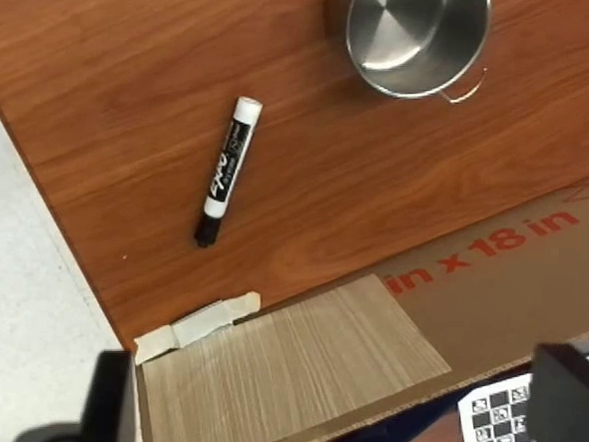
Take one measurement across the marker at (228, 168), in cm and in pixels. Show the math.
True span: about 12.4 cm
Endpoints: (202, 247), (251, 99)
Apparent span = sqrt((251 - 202)^2 + (247 - 99)^2) = 156 px
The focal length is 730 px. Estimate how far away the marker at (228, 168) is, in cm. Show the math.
Depth = focal length * true span / apparent span = 730 * 12.4 / 156 = 58.0 cm
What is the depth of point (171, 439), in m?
0.526
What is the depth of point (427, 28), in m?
0.519
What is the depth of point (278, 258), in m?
0.614
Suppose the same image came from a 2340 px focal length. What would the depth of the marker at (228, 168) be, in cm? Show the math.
Depth = focal length * true span / apparent span = 2340 * 12.4 / 156 = 186.0 cm
